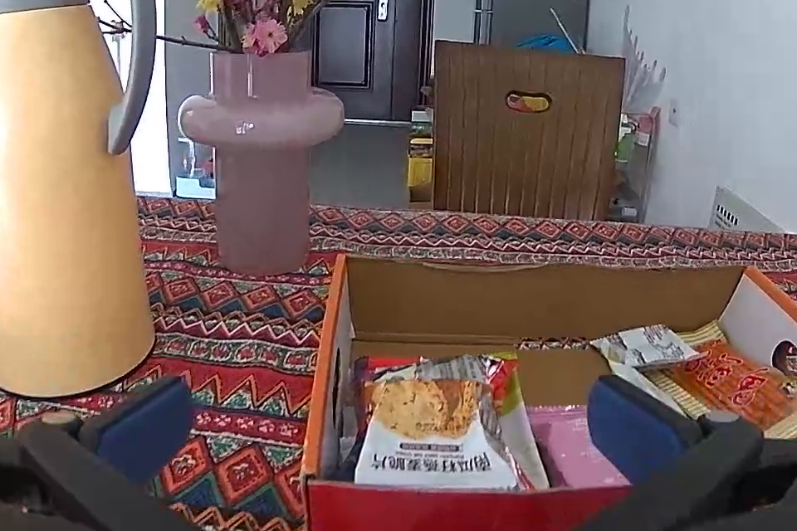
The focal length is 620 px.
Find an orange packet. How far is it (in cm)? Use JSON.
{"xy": [740, 389], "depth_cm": 34.7}
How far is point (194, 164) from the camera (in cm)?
298.4
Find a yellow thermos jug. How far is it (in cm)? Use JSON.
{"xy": [39, 165], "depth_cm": 31.8}
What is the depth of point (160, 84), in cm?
268.7
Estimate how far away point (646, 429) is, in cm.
10.9
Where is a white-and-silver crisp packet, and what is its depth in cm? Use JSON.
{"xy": [442, 422], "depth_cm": 26.6}
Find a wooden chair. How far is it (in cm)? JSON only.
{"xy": [525, 132], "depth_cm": 123.5}
